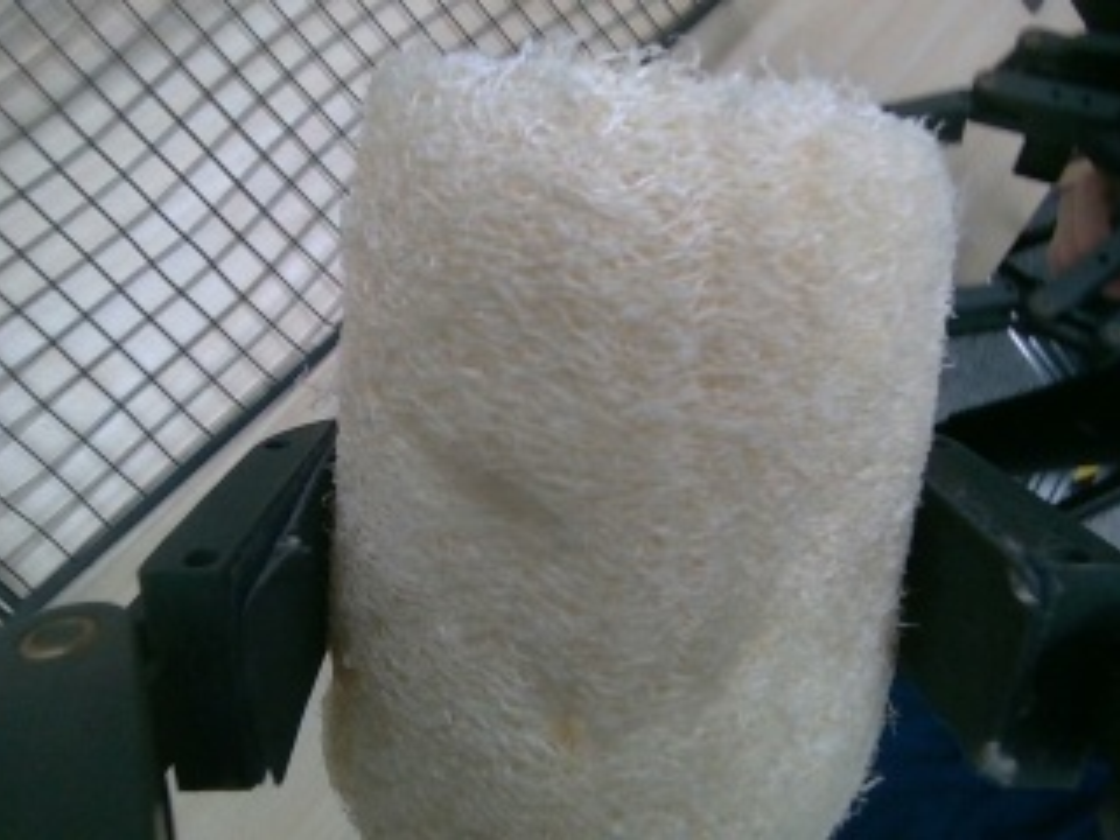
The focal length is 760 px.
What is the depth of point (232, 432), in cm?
24.4
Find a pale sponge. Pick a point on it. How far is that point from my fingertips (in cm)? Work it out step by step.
Where the fingertips would meet: at (590, 470), depth: about 11.4 cm
Pale sponge: at (652, 236), depth: about 5.8 cm
Ahead = object depth - fingertip depth = 5.8 - 11.4 = -5.6 cm
Right of the fingertips: about 0.0 cm
Down from the fingertips: about -2.2 cm
Distance = sqrt(ahead^2 + right^2 + down^2) = sqrt((-5.6)^2 + 0.0^2 + (-2.2)^2) = 6.0 cm
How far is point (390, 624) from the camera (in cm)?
7.3
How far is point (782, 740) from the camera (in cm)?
7.0
